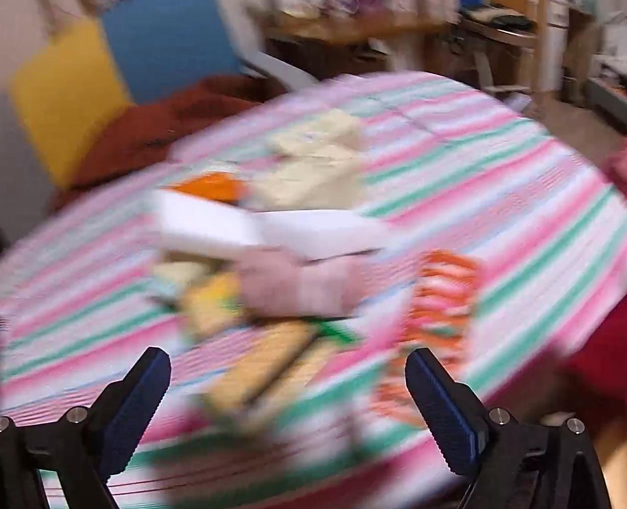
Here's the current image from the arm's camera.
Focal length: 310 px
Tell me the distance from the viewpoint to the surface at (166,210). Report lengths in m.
About 0.219 m
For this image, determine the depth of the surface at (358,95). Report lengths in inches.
About 17.9 in
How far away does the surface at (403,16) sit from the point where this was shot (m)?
About 0.865 m
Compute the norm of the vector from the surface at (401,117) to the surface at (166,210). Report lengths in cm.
About 33.7 cm
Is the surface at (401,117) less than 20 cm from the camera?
No
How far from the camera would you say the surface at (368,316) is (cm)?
About 22.6 cm
